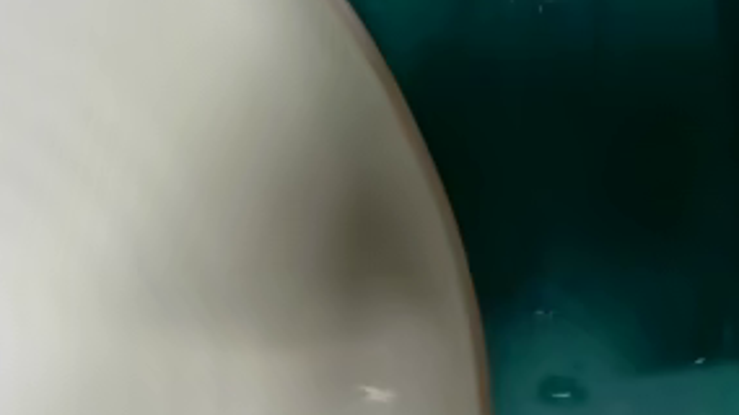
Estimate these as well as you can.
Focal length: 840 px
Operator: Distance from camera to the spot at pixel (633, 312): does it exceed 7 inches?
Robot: Nope.
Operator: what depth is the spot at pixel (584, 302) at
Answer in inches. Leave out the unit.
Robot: 4.5
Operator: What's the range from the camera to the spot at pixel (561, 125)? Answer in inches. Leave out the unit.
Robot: 4.3
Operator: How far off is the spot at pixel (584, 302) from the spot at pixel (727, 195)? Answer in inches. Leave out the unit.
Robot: 0.9
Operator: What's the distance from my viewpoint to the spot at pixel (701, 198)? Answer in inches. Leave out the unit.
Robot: 4.2
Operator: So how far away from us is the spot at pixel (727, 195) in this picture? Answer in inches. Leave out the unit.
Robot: 4.2
